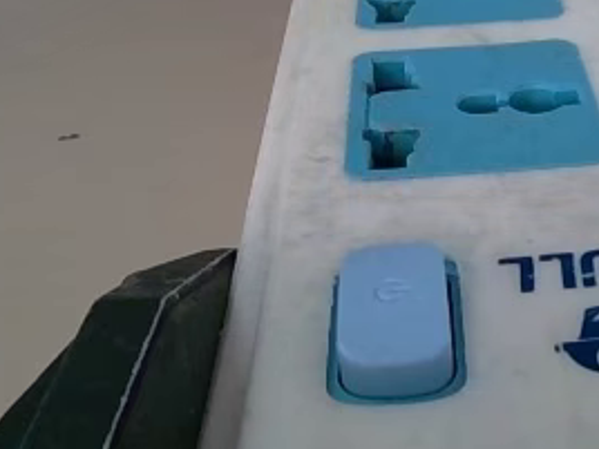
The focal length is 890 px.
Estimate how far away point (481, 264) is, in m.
0.089
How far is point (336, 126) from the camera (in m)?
0.116
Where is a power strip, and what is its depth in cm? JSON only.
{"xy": [515, 400], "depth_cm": 7.5}
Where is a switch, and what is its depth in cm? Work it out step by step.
Position in the image: (392, 298)
Edge pixels: (336, 321), (452, 321)
Apparent size = 452 - 336 = 116 px
Physical size ≈ 1.1 cm
Depth = focal length * physical size / apparent size = 890 * 1.1 / 116 = 8.4 cm
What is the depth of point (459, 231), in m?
0.094
